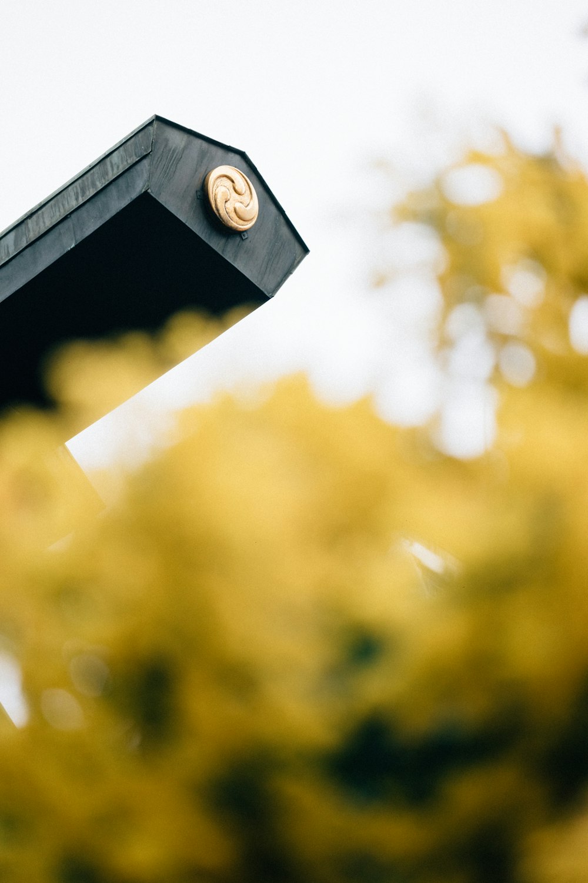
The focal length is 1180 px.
1. Kindly provide the distance between the spot at pixel (x=4, y=492) and the circular gold medallion near (x=232, y=197). I need it in cm. A rough figure will do. Write numbers in words.
One hundred sixty-eight centimetres.
2. Is the circular gold medallion near (x=232, y=197) less than 800 centimetres out from the lens? (Y/N)
Y.
3. Depth of the spot at pixel (x=282, y=580) from the viewer? I need it in cm. A rough figure will do. Write numbers in words.
One hundred seventy-one centimetres.
4. From where this photo was taken, how far away is the spot at pixel (x=284, y=399)? I need it in cm. A rough figure will do. Write numbers in words.
One hundred seventy-six centimetres.
5. What's the distance to the spot at pixel (x=4, y=492) from the camera position? I need it in cm. A rough figure will do. Write numbers in words.
One hundred eighty-two centimetres.
6. How far off is the spot at pixel (x=513, y=521) from whoever took this picture? I need it in cm. A rough figure will do. Write numbers in words.
One hundred seventy-two centimetres.
